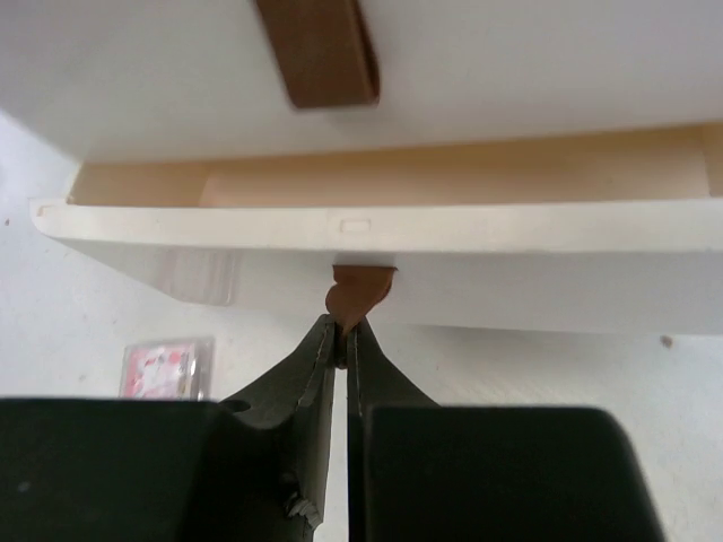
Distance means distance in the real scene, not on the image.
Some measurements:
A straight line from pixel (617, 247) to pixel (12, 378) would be 41 cm long.
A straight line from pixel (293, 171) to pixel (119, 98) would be 10 cm long.
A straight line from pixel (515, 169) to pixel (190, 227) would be 14 cm long.
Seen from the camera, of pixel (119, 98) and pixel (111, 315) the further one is pixel (111, 315).
